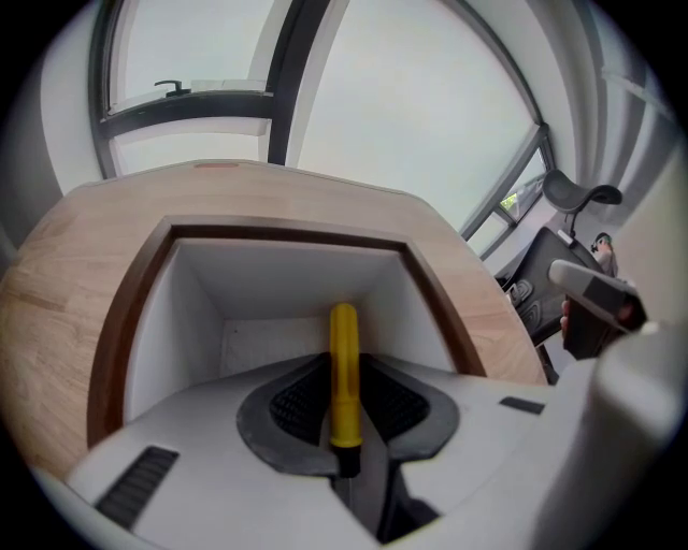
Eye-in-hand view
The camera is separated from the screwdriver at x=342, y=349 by 0.106 m.
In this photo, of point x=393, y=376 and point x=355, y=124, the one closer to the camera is point x=393, y=376.
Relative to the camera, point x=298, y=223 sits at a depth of 0.067 m.
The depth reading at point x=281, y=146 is 0.527 m.
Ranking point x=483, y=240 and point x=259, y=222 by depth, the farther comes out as point x=483, y=240.
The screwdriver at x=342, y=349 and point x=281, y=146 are 0.747 m apart.
